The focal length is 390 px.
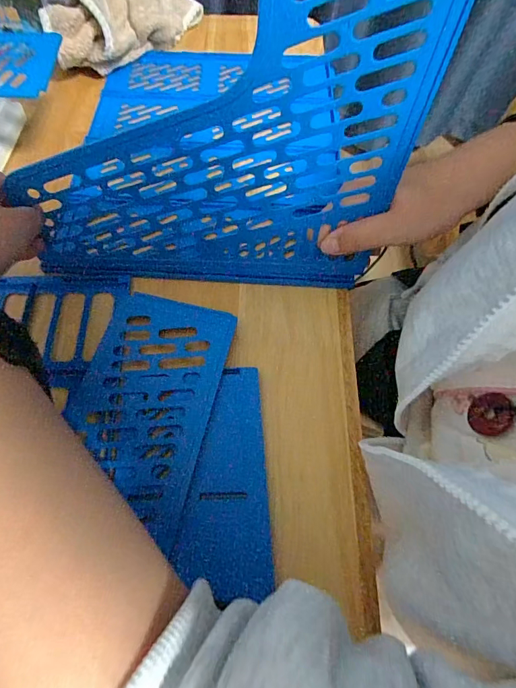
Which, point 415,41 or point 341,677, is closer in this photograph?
point 341,677

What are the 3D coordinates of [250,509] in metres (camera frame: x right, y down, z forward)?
(-0.008, 0.098, 0.244)

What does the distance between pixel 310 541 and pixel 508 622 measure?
0.367ft

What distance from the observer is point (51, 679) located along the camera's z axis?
0.341 feet

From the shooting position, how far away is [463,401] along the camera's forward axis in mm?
218

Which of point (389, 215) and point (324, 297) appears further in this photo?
point (324, 297)

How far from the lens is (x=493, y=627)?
151mm

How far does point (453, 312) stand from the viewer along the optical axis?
8.91 inches

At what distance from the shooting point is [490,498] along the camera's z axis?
0.442 ft

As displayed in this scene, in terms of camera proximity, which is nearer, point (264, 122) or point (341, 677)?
point (341, 677)

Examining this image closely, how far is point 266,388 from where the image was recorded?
0.286 metres

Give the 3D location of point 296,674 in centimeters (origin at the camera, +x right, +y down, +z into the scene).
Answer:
(0.8, 8.2, 10.7)

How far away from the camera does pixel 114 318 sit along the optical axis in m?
0.287

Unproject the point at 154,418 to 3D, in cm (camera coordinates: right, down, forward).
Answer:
(-7.3, 4.8, 26.0)

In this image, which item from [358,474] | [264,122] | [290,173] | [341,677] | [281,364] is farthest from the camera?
[281,364]

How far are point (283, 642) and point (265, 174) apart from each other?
0.753ft

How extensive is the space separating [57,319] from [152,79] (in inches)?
12.32

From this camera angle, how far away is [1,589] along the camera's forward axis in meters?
0.112

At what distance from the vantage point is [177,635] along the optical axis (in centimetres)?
12.6

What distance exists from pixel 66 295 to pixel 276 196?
0.181m

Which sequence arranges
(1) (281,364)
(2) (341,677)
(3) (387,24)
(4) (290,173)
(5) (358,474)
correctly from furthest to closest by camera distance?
(1) (281,364), (5) (358,474), (4) (290,173), (3) (387,24), (2) (341,677)

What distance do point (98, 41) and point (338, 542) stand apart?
51.2 centimetres

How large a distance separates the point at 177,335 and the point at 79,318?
0.269 feet
